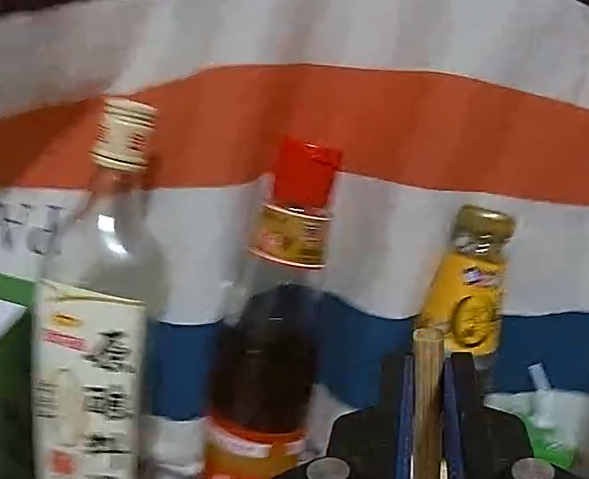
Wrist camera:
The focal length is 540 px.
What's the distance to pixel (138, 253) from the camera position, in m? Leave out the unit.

0.273

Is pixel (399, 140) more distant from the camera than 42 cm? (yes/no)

No.

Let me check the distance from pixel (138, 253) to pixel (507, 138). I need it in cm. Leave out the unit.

21.4

